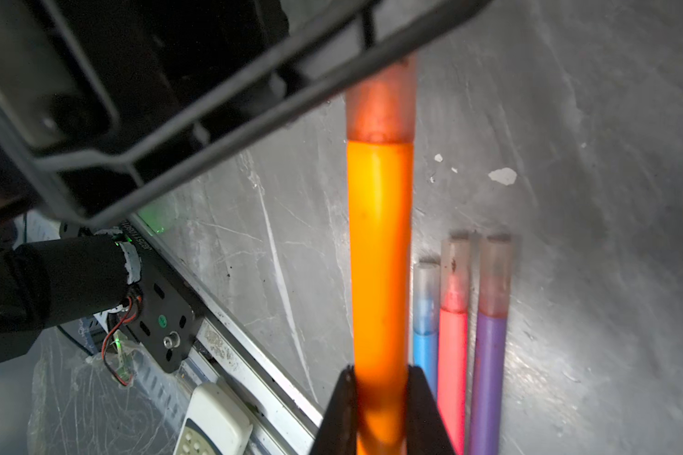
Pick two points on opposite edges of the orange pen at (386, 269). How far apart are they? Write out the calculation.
Actual span ≈ 1.4 cm
Edges: (351, 269), (408, 269)
Span in the image = 408 - 351 = 57 px
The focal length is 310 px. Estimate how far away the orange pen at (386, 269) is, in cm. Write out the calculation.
Depth = focal length * actual span / span in the image = 310 * 1.4 / 57 = 7.6 cm
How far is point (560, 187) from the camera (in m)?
0.155
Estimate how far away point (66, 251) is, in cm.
24.1
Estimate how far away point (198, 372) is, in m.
0.263
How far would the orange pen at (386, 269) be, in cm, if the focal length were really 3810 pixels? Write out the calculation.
Depth = focal length * actual span / span in the image = 3810 * 1.4 / 57 = 93.6 cm
